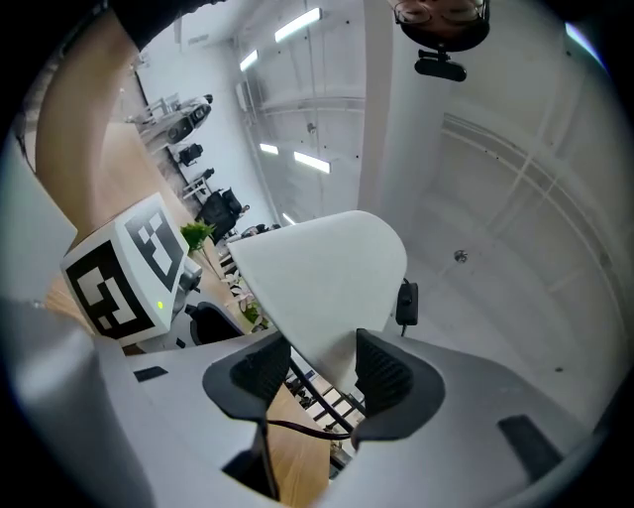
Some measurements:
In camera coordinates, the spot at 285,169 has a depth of 5.44m.
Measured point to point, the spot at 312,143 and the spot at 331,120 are 0.99m apart.
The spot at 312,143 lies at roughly 3.67m from the camera.
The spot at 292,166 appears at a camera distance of 5.02m.
